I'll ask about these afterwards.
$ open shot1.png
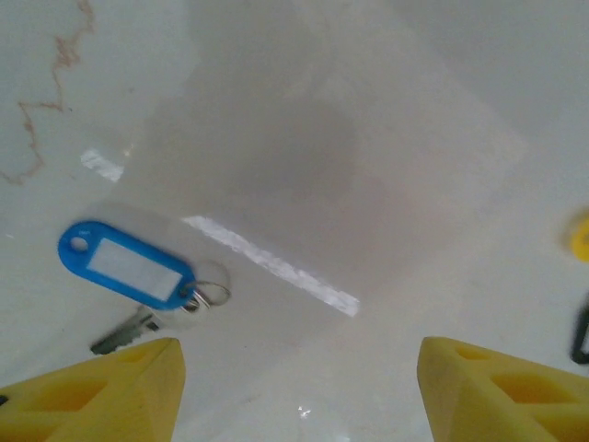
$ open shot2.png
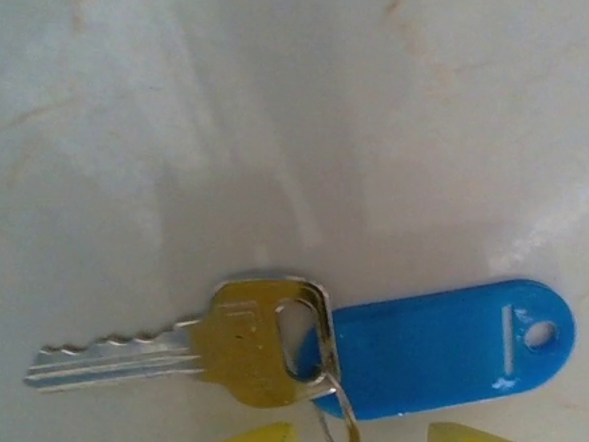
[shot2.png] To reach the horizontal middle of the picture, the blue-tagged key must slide left.
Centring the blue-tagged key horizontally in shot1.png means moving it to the right.
